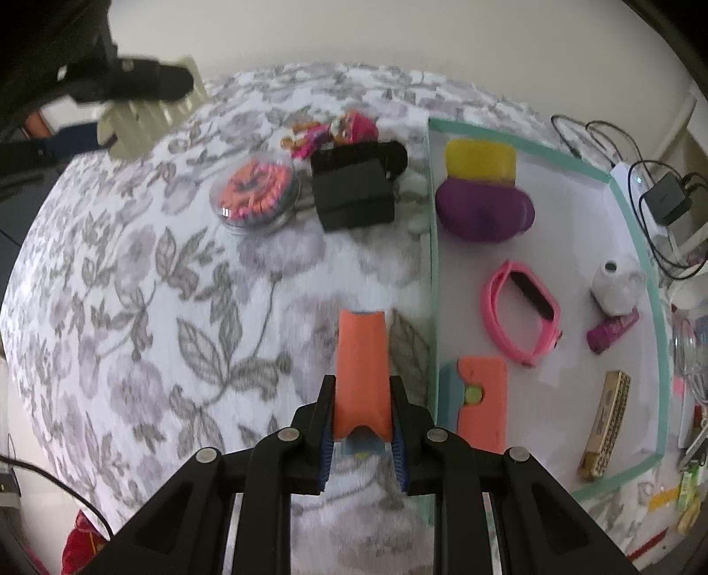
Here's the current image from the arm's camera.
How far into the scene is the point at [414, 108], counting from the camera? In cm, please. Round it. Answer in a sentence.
The point at [414, 108] sits 23 centimeters from the camera.
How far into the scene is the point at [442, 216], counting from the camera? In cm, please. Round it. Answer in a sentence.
The point at [442, 216] sits 15 centimeters from the camera.
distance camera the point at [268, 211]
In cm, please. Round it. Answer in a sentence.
The point at [268, 211] has a depth from the camera of 17 centimeters.
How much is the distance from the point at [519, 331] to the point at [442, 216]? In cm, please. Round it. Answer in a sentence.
Taking depth into account, the point at [519, 331] and the point at [442, 216] are 9 centimeters apart.
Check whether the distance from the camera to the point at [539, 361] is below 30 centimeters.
Yep.
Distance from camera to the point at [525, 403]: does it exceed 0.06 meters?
Yep.
